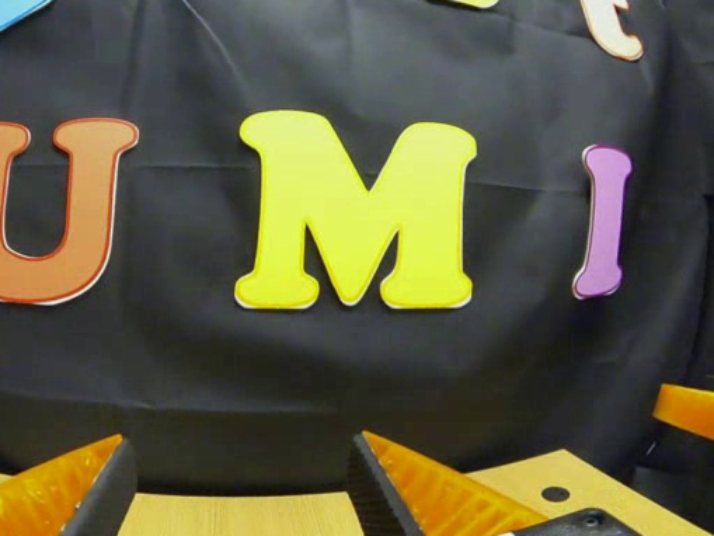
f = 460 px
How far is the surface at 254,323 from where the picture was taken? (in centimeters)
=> 57.2 centimeters, roughly.
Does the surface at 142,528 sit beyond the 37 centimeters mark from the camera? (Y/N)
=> Y.
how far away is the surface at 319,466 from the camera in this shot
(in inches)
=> Close to 24.6 inches.
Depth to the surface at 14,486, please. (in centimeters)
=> Roughly 7.5 centimeters from the viewpoint.
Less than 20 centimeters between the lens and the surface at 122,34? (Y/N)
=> N.
